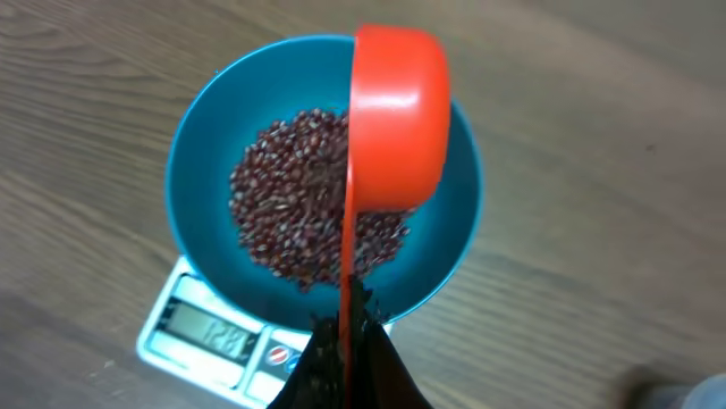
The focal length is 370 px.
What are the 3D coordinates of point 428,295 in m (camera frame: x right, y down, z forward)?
(0.034, 0.046, 0.181)

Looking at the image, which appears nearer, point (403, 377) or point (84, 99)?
point (403, 377)

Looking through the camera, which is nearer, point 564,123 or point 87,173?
point 87,173

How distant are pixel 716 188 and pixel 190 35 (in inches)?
19.62

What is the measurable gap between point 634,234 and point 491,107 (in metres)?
0.17

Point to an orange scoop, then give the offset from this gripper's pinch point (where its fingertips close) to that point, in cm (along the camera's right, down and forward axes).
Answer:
(396, 125), offset (1.0, -5.5, 0.3)

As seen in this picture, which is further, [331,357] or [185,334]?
[185,334]

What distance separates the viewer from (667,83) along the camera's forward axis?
363mm

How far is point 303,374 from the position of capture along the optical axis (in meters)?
0.07

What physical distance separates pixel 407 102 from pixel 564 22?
372mm

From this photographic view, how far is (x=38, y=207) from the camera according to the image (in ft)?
0.90

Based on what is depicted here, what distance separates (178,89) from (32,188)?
0.13 metres

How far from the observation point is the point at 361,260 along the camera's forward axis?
23.7 centimetres

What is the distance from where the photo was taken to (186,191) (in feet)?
0.64

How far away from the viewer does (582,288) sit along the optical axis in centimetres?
29.7

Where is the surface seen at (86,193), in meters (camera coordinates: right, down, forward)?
(-0.209, -0.007, 0.279)

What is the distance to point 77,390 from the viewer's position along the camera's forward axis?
24.4 centimetres

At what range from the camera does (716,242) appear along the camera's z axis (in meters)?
0.32
